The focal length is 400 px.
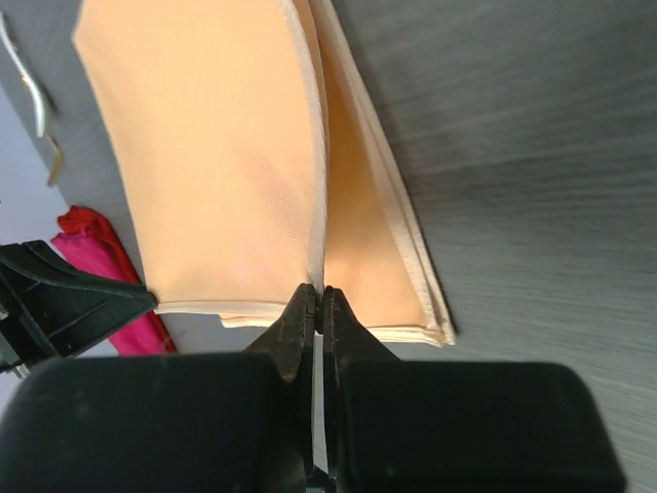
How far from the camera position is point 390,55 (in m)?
0.144

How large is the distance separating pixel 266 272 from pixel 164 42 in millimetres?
138

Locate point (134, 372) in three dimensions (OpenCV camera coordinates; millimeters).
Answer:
(-16, 11, 33)

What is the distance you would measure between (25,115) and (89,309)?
49.3 centimetres

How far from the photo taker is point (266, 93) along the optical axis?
0.181m

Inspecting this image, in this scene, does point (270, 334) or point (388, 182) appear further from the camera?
point (388, 182)

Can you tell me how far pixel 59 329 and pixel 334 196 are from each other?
25.5 cm

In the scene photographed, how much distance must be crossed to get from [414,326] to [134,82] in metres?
0.228

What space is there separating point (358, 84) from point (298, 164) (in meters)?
0.045

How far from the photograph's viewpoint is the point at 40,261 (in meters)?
0.312

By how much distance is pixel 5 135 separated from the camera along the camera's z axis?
26.72 inches

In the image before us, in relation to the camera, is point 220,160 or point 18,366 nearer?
point 220,160

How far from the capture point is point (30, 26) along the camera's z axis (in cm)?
40.6

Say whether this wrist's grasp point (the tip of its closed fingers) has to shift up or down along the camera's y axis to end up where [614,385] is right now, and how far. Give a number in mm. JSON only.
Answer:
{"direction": "down", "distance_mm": 32}

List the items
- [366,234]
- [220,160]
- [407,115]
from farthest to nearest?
1. [220,160]
2. [366,234]
3. [407,115]

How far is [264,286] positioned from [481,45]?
16.4 centimetres

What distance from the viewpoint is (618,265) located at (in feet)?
0.402

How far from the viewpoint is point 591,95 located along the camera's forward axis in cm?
10.8

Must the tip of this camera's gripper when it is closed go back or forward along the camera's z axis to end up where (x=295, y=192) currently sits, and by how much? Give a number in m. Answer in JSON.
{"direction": "forward", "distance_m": 0.041}

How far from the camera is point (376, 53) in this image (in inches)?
5.81

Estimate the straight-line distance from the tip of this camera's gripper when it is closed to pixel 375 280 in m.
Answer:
0.051

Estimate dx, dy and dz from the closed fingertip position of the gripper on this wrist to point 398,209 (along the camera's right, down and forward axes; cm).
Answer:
(3.2, -3.4, 2.1)

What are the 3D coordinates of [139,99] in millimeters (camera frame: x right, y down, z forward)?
(-124, -95, 259)

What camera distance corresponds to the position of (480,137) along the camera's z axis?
13.5 centimetres

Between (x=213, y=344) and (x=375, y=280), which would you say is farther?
(x=213, y=344)

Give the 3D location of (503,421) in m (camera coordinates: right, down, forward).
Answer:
(0.013, 0.014, 0.031)

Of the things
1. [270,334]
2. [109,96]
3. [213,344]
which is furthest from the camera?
[213,344]
